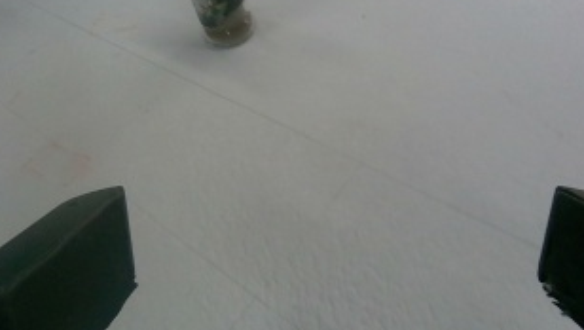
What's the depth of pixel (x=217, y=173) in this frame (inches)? 9.7 in
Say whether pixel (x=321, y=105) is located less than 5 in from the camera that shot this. no
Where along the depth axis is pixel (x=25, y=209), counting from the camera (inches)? 10.0 in
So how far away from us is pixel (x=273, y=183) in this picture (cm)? 23.5 cm
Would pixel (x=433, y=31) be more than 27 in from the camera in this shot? no
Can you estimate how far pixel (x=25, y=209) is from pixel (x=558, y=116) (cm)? 32.2 cm
